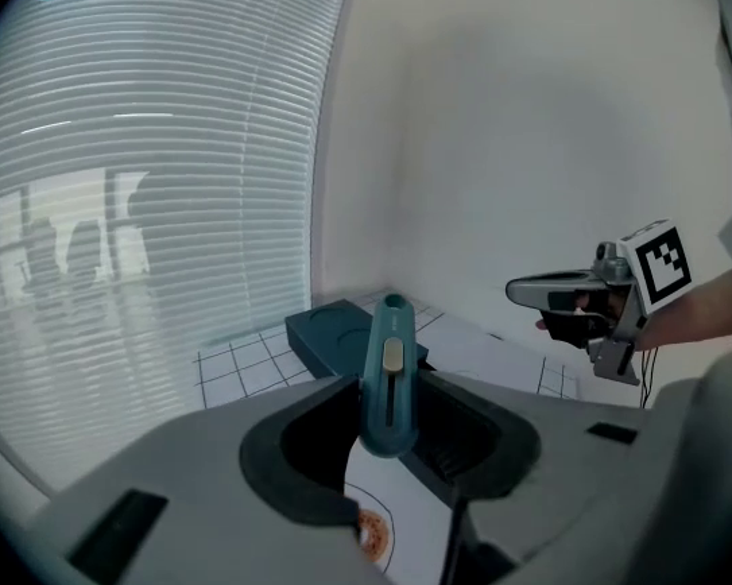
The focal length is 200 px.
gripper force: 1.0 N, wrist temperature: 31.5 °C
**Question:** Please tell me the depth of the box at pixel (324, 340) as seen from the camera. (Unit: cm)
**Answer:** 33.7

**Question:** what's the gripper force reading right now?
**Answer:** the gripper force is reading 1.0 N.

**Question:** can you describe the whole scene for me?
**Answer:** a gripper is holding up a teal tool with a pale slider, above a white surface with a grid pattern and a dark teal box. there are white window blinds on the left and a plain pale wall behind. on the right, someone's hand is holding another gripper-like device with a black and white square marker on it.

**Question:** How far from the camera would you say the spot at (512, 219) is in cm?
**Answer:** 38.2

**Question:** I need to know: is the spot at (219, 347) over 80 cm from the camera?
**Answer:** No.

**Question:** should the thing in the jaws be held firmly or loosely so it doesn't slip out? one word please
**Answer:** firmly

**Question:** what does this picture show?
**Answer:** it shows a gripper's view of a teal handheld tool in its jaws, with a table, window blinds and a second hand-held device in the background.

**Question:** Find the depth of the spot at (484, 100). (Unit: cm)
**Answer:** 33.4

